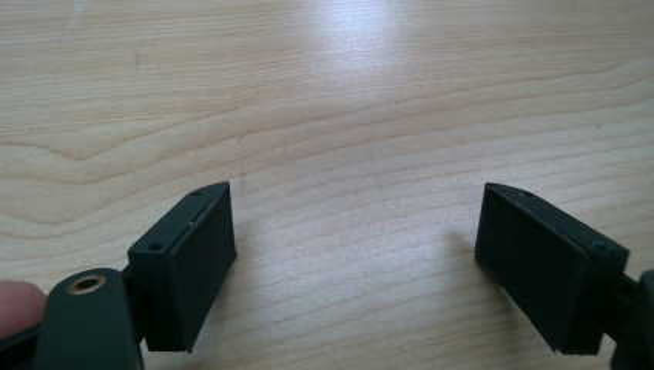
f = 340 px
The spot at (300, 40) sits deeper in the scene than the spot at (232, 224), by 61 mm.
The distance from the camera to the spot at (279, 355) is 89 mm.
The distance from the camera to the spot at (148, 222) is 108 mm.
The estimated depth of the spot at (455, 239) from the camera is 105 mm.
